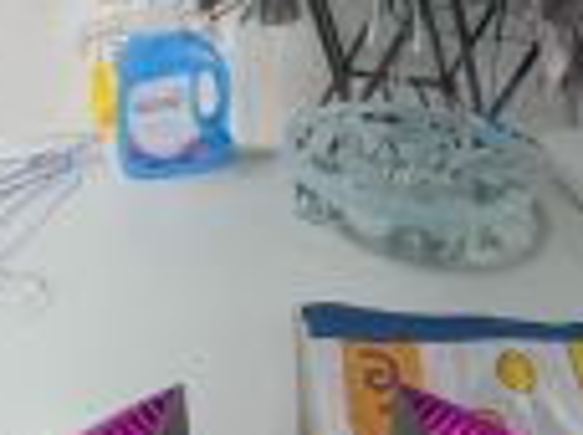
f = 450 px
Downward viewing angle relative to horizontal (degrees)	33
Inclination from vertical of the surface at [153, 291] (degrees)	90
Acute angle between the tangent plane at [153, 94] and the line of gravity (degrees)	2
